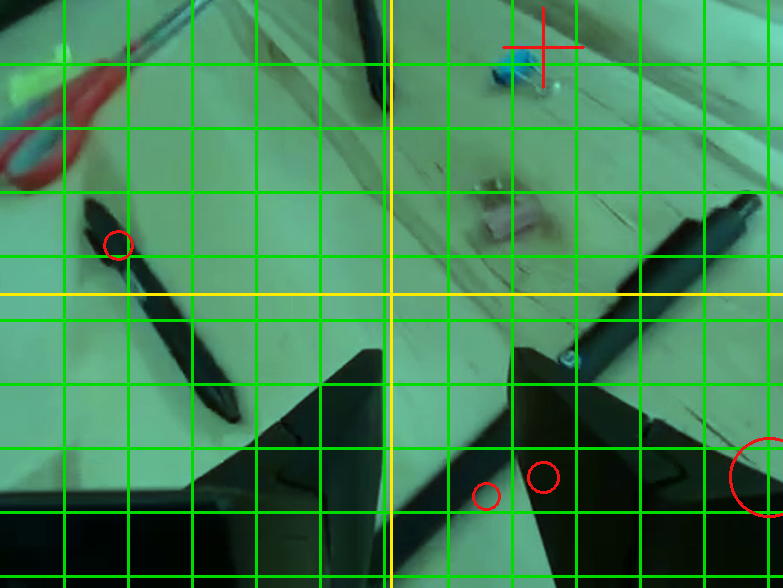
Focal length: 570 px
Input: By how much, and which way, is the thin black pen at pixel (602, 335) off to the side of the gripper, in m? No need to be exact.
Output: Estimate: 0.04 metres to the right.
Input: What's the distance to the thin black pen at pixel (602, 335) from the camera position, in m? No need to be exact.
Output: Maybe 0.14 metres.
